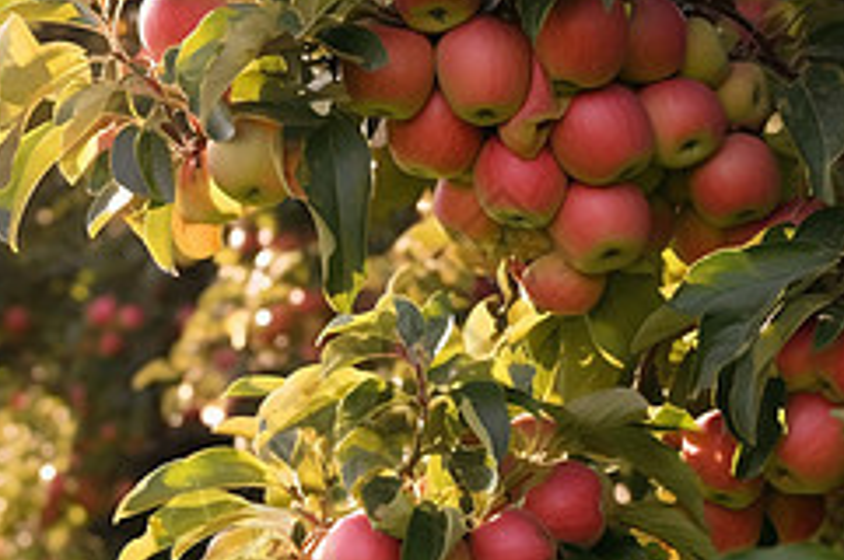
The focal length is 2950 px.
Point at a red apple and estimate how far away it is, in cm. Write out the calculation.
Pixel: (604, 138)
Opposite edges: (562, 166), (642, 106)
Apparent size = √((642 - 562)² + (166 - 106)²) = 100 px
Physical size ≈ 7.1 cm
Distance from the camera = focal length × physical size / apparent size = 2950 × 7.1 / 100 = 209.4 cm
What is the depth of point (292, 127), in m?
2.075
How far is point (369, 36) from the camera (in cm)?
204.2
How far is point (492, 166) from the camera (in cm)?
212.8
